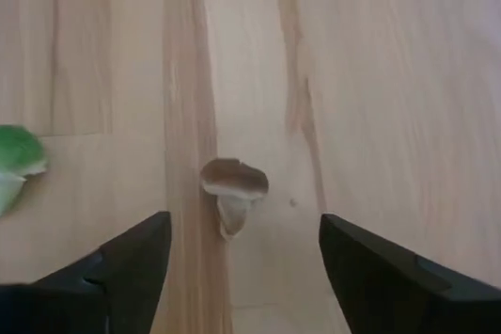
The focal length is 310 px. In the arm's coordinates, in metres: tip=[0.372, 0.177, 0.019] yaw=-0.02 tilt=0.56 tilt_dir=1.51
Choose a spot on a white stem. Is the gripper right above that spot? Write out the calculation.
White stem: pixel (233, 206)
Spot straight below the gripper: (246, 224)
Error right in the image ≈ -0.005 m
Error up in the image ≈ 0.006 m
Image right, in the arm's axes = (cos(yaw), sin(yaw)) = (cos(-0.02), sin(-0.02)) = (1.000, -0.020)
Image up, in the arm's axes = (-sin(yaw), cos(yaw)) = (0.020, 1.000)
Move = error right * image right + error up * image up = -0.005 * (1.000, -0.020) + 0.006 * (0.020, 1.000) = (-0.005, 0.006) m
New position = tip + move = (0.372, 0.177) + (-0.005, 0.006) = (0.367, 0.183) m
Distance to move = sqrt((-0.005)^2 + 0.006^2) = 0.008 m
Lined up (within 0.02 m)? 0.008 < 0.02, so yes
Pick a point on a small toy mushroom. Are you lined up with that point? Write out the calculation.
Small toy mushroom: pixel (233, 182)
Spot straight below the gripper: (246, 224)
Error right in the image ≈ -0.005 m
Error up in the image ≈ 0.015 m
Image right, in the arm's axes = (cos(yaw), sin(yaw)) = (cos(-0.02), sin(-0.02)) = (1.000, -0.020)
Image up, in the arm's axes = (-sin(yaw), cos(yaw)) = (0.020, 1.000)
Move = error right * image right + error up * image up = -0.005 * (1.000, -0.020) + 0.015 * (0.020, 1.000) = (-0.005, 0.015) m
New position = tip + move = (0.372, 0.177) + (-0.005, 0.015) = (0.367, 0.192) m
Distance to move = sqrt((-0.005)^2 + 0.015^2) = 0.016 m
Lined up (within 0.02 m)? 0.016 < 0.02, so yes
